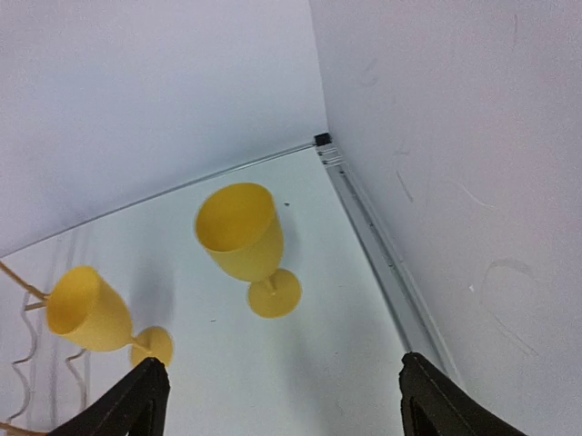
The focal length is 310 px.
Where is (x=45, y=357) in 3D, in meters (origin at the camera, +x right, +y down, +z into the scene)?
(-0.416, 0.242, 0.397)

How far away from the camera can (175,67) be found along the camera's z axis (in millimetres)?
461

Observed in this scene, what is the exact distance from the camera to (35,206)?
569mm

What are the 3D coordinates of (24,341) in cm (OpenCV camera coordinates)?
(-50.3, 23.7, 42.5)

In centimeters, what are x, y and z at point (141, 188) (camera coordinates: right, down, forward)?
(-30.5, -6.4, 61.9)

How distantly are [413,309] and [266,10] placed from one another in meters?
0.494

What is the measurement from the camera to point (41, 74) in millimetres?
387

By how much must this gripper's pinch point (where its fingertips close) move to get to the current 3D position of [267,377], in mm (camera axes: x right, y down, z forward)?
(-19, 137, 247)

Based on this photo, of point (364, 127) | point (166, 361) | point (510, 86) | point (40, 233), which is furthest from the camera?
point (40, 233)

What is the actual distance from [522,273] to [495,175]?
74 millimetres

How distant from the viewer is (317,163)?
0.563 meters

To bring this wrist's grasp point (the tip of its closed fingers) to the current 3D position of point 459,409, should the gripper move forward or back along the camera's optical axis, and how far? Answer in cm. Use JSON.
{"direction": "back", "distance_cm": 3.5}

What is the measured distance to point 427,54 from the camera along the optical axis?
0.208 m

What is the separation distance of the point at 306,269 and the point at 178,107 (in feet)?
1.174

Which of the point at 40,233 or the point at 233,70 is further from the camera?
the point at 40,233

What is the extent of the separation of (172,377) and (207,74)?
18.58 inches

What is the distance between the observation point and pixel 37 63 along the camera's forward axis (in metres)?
0.370

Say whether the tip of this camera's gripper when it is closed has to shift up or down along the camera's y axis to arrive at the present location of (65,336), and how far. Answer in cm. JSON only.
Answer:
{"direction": "down", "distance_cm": 6.4}

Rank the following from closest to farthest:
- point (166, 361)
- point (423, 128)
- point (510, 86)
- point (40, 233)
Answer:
point (510, 86)
point (423, 128)
point (166, 361)
point (40, 233)

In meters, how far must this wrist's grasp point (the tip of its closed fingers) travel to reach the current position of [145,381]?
0.044

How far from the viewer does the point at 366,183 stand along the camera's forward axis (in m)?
0.491

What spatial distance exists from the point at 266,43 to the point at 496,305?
49.1cm

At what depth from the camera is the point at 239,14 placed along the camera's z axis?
42.0 centimetres

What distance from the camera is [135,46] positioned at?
414 mm

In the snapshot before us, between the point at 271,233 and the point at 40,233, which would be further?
the point at 40,233

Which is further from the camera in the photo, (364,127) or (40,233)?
(40,233)

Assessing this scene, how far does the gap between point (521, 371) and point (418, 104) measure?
0.834ft
